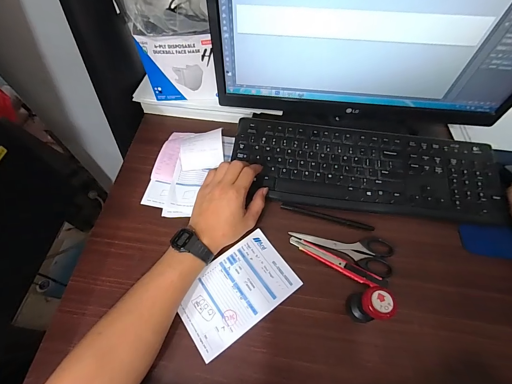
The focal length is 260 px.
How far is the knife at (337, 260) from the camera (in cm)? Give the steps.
Edges: (289, 238), (385, 287)
Real size across the line of sight ~ 15.9 cm
Apparent size = sqrt((385 - 289)**2 + (287 - 238)**2) = 108 px
Depth = focal length * real size / apparent size = 260 * 15.9 / 108 = 38.3 cm
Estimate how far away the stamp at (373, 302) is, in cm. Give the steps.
Edges: (345, 304), (395, 305)
Real size across the line of sight ~ 6.3 cm
Apparent size = sqrt((395 - 345)**2 + (305 - 304)**2) = 50 px
Depth = focal length * real size / apparent size = 260 * 6.3 / 50 = 32.8 cm
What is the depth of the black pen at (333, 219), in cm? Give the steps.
Edges: (280, 205), (374, 229)
Real size across the line of sight ~ 15.7 cm
Apparent size = sqrt((374 - 280)**2 + (229 - 205)**2) = 97 px
Depth = focal length * real size / apparent size = 260 * 15.7 / 97 = 42.1 cm
